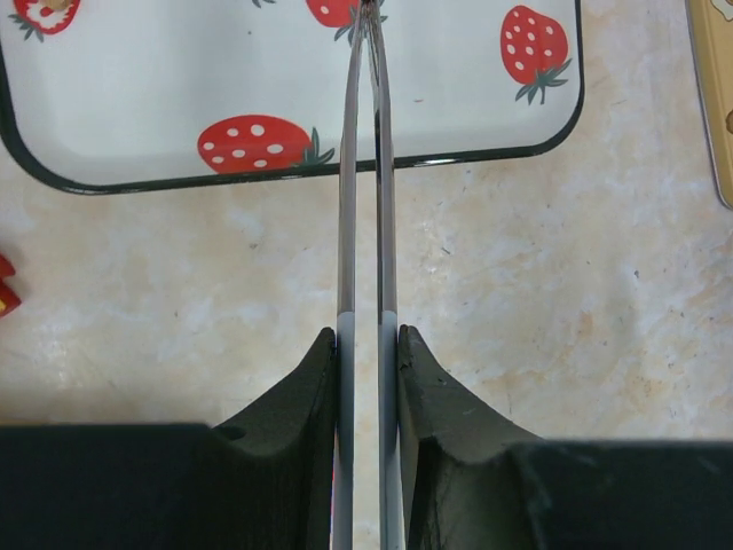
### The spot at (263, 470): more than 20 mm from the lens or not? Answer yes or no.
yes

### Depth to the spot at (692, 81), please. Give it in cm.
36.9 cm

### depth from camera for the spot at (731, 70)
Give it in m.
0.360 m

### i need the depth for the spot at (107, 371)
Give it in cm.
30.3 cm

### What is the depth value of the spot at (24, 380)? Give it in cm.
29.4 cm

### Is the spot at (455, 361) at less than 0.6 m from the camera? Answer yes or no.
yes

